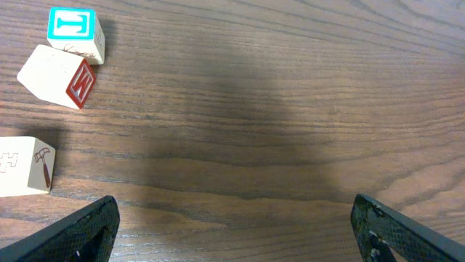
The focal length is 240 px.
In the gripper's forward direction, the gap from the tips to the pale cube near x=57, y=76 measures 84 mm.
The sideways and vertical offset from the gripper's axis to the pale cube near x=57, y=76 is 116 mm left and 39 mm up.
